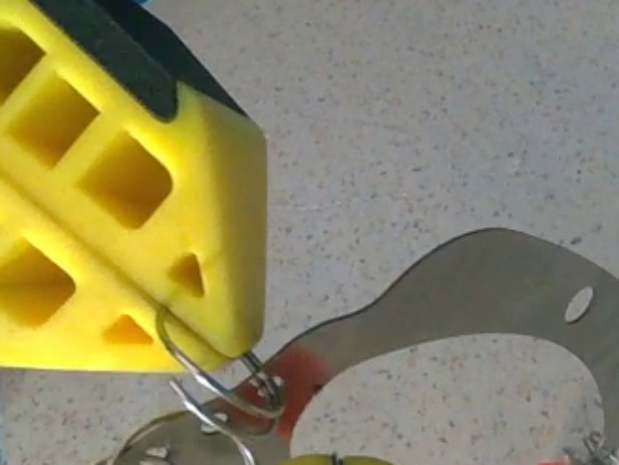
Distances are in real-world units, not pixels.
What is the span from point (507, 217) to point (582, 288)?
0.709 ft

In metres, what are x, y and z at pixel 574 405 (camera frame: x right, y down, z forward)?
(0.106, 0.069, 0.290)

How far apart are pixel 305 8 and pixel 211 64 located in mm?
78

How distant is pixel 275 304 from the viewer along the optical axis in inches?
14.66

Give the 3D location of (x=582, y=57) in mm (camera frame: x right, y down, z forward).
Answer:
(151, -97, 401)

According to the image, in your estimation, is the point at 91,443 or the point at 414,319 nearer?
the point at 414,319

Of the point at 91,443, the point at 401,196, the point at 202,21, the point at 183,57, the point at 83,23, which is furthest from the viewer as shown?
the point at 202,21

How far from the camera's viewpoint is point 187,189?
0.098 m

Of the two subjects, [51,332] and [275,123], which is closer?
[51,332]

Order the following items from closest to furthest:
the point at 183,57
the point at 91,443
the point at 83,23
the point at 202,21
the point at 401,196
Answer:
the point at 83,23, the point at 183,57, the point at 91,443, the point at 401,196, the point at 202,21

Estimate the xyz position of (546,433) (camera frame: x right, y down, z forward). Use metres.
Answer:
(0.093, 0.079, 0.288)

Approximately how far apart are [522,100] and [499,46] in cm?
5.0

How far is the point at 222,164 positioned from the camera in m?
0.100

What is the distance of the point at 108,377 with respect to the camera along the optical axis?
38.0 cm

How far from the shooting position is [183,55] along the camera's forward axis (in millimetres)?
119

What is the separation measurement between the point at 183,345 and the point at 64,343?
1.6cm

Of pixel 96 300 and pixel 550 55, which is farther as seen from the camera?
pixel 550 55

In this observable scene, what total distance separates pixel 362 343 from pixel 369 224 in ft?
0.845

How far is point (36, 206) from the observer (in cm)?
9.9

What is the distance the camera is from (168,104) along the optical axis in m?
0.096

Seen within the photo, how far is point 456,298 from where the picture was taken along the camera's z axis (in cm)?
13.1

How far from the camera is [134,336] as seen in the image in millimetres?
105
